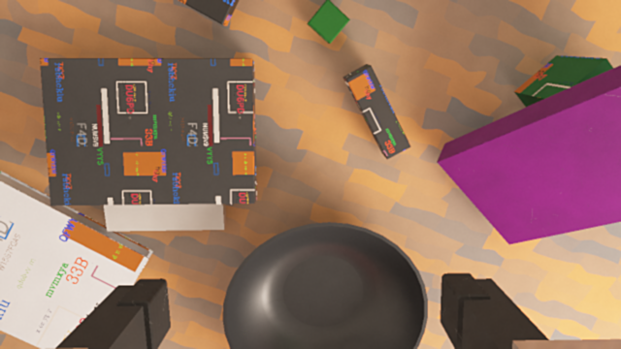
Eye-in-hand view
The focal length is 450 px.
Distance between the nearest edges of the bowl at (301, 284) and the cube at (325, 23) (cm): 13
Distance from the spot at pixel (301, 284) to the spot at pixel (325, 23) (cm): 22
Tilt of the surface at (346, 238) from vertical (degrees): 49
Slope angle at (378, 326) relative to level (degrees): 39
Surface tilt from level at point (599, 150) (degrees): 41
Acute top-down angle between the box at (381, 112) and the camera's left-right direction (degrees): 61
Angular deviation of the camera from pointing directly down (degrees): 17
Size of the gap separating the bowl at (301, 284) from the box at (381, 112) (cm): 6
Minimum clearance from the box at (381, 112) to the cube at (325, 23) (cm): 3
